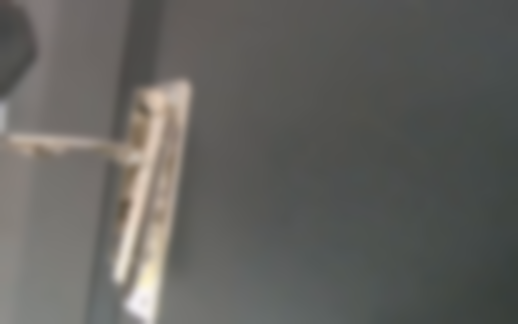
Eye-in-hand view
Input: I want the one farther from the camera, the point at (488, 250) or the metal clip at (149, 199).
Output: metal clip at (149, 199)
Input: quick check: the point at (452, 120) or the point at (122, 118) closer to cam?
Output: point at (452, 120)
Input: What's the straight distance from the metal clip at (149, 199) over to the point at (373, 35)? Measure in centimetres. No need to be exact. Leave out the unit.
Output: 11
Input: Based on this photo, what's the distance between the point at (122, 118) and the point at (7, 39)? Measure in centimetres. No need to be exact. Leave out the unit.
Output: 9
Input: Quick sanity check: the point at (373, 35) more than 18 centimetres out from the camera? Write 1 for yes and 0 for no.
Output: 0
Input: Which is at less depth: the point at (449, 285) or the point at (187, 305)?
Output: point at (449, 285)
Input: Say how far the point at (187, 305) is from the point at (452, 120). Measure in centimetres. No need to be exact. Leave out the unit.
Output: 12
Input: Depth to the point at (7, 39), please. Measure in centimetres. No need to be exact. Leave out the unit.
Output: 14
